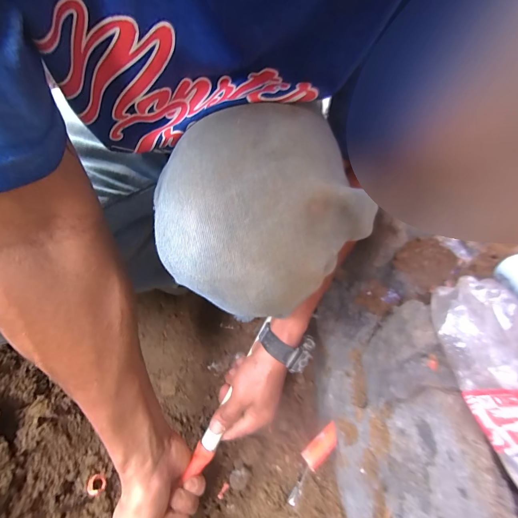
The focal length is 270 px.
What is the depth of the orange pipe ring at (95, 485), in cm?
35.9
